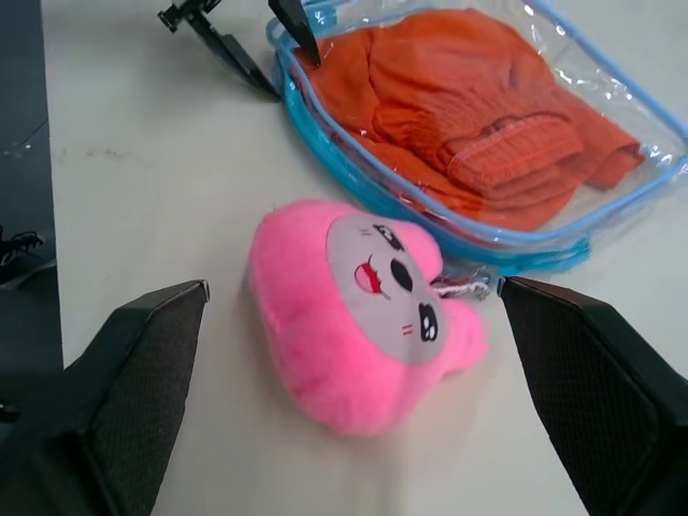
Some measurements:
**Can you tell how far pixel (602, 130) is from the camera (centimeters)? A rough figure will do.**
27 cm.

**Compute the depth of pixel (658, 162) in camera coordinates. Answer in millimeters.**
277 mm.

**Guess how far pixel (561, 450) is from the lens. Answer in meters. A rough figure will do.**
0.08 m.

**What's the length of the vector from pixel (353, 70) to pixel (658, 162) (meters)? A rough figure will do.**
0.21 m.

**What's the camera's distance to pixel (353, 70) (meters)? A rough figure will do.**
0.28 m.

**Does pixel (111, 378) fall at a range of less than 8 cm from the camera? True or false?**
True.

